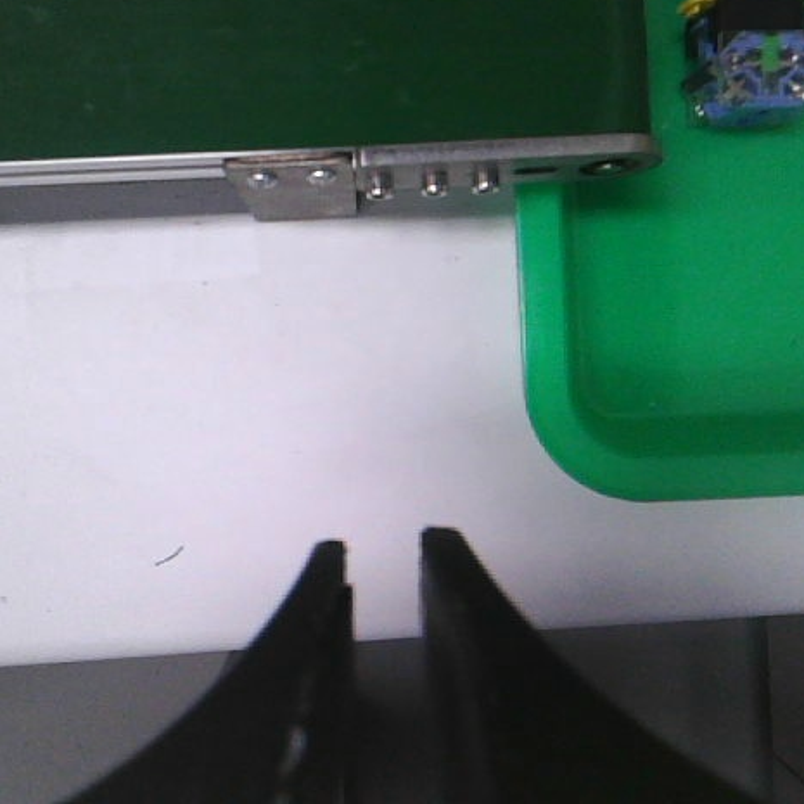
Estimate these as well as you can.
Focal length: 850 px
Does the green tray @ <733, 301> lie closer than 10 centimetres to the tips of the claw?
Options: No | Yes

No

